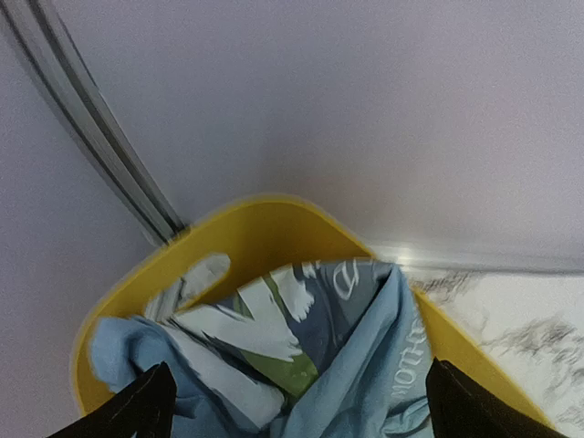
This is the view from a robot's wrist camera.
Between the surface at [370, 118] and the surface at [154, 15], the distance is 15.2cm.
The direct distance between the surface at [261, 319] and the surface at [129, 84] works out to 19.1cm.
Of the two, the surface at [72, 254] and the surface at [201, 402], the farther is the surface at [72, 254].
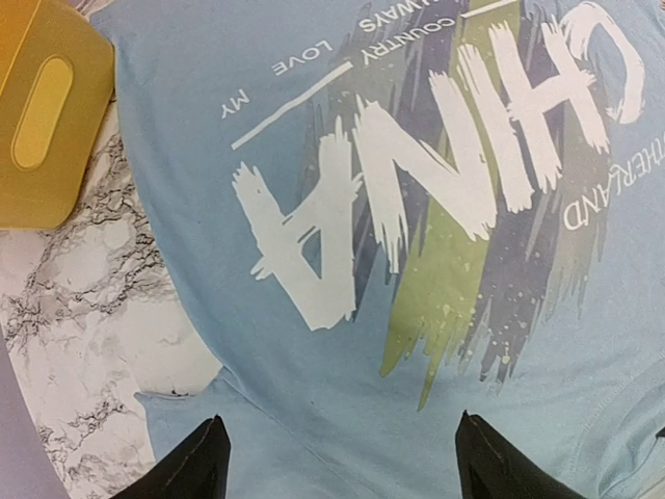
Between the surface at [436, 212] and the surface at [159, 248], the distance is 18.6cm.
The direct distance between the surface at [520, 355] and the surface at [617, 104] works out to 18.8cm.
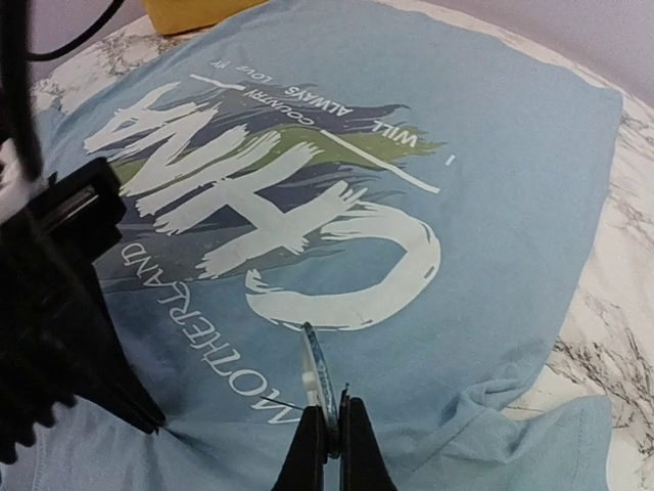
Between the surface at [534, 423] and the surface at [94, 175], the distance is 21.4cm.
The direct distance between the surface at [78, 185] and the surface at [315, 298] works out to 12.1cm.
